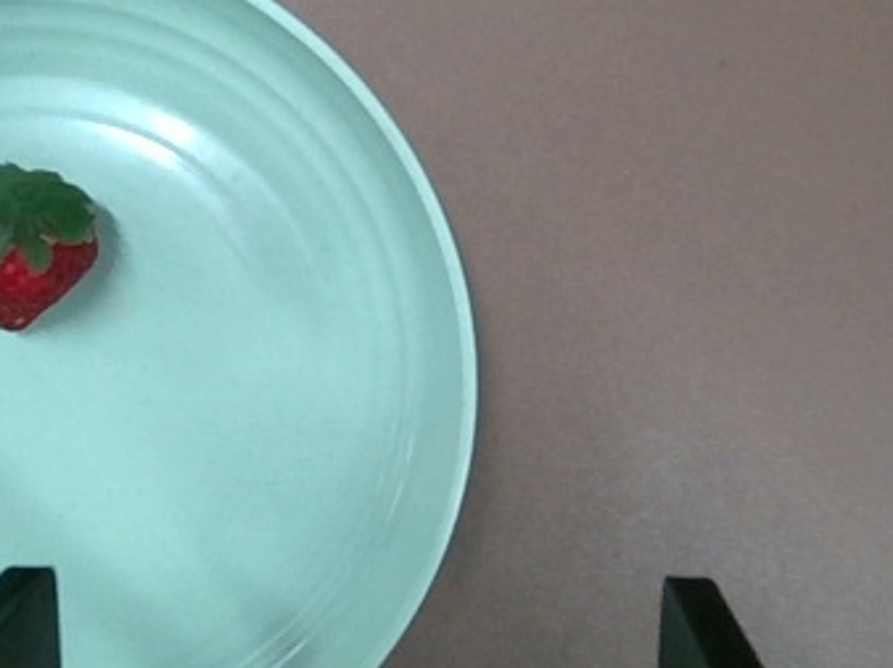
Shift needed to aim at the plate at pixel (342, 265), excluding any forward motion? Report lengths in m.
left 0.009 m, up 0.051 m

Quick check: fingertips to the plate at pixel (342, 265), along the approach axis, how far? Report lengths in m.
0.078 m

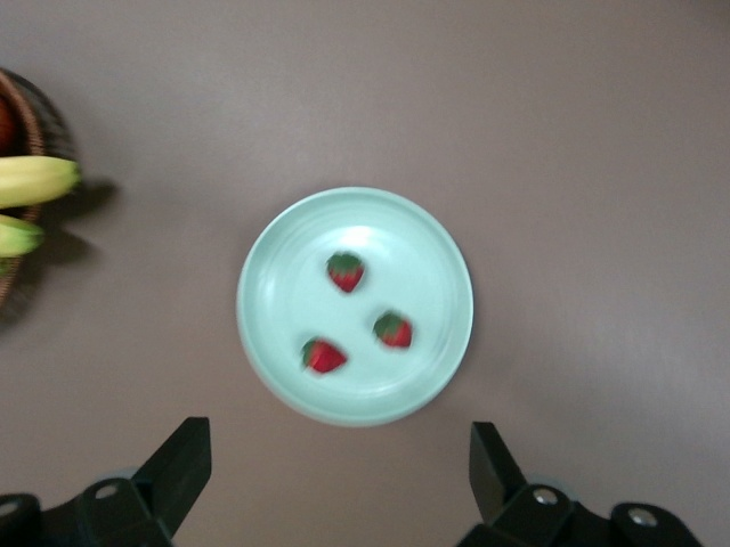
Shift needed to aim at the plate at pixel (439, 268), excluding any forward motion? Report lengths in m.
right 0.070 m, up 0.052 m

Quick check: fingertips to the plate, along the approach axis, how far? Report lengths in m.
0.217 m

